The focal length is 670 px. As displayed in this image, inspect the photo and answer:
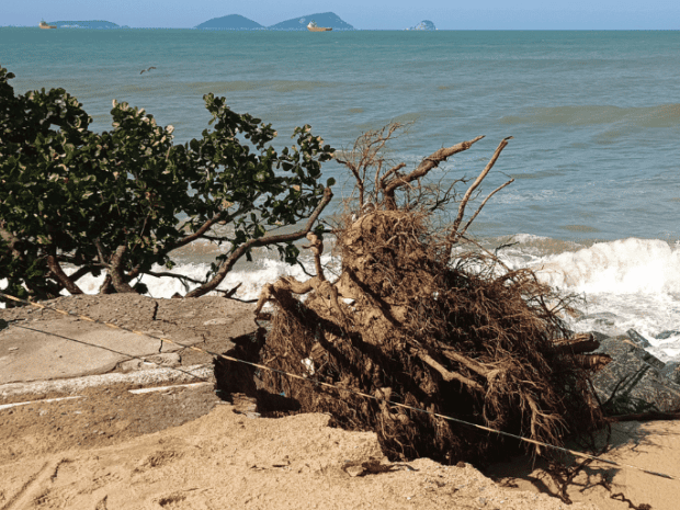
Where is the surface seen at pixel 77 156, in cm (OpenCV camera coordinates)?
(-210, -79, 532)

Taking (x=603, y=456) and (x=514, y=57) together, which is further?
(x=514, y=57)

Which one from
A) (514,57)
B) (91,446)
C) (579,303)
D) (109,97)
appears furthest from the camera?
(514,57)

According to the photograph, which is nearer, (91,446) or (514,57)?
(91,446)

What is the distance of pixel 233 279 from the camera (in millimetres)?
10868

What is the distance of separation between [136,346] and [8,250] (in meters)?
1.56

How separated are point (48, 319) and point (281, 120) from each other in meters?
20.9

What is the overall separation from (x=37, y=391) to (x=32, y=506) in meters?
1.07

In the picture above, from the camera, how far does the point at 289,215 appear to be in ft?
20.3

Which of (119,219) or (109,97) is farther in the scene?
(109,97)

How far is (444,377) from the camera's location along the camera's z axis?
4.07 meters

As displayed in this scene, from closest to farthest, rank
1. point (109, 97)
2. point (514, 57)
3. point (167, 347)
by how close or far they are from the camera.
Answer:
point (167, 347) < point (109, 97) < point (514, 57)

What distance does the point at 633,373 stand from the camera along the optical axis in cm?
608

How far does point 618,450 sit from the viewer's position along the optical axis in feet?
14.8

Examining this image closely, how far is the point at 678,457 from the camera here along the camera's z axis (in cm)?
445

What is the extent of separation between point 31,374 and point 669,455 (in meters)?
4.15

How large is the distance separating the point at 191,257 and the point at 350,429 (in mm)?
8331

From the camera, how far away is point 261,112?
26670mm

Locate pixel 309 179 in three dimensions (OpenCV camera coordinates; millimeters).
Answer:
(-281, -703, 6260)

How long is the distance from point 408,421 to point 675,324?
6.68m

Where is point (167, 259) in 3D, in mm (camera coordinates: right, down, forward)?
(-1532, 39, 5942)

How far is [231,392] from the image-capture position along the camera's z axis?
4.56m

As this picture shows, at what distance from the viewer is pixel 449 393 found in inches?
170
